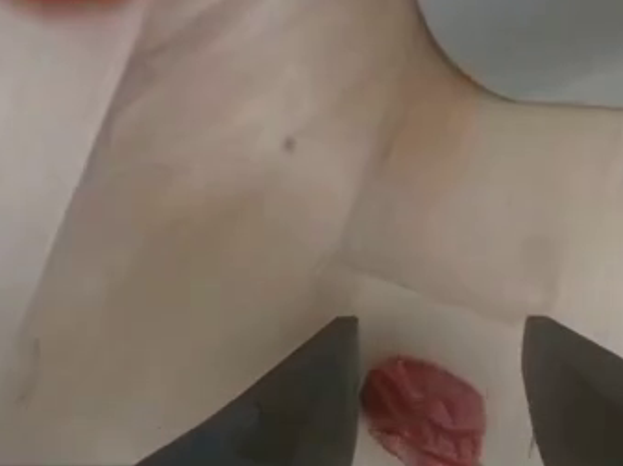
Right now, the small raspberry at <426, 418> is 0.7 inches from the gripper tips.
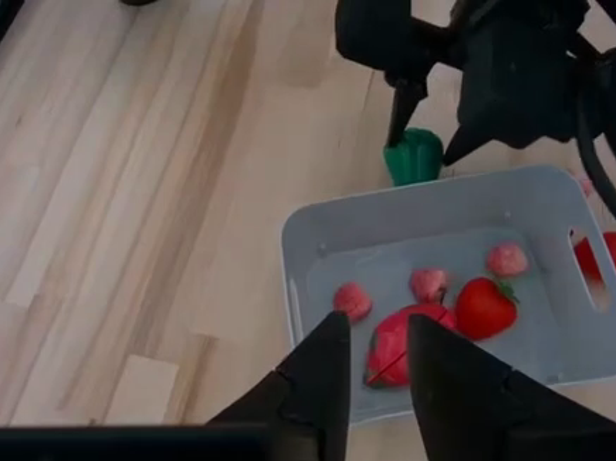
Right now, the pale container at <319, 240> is 9.2 inches from the gripper tips.
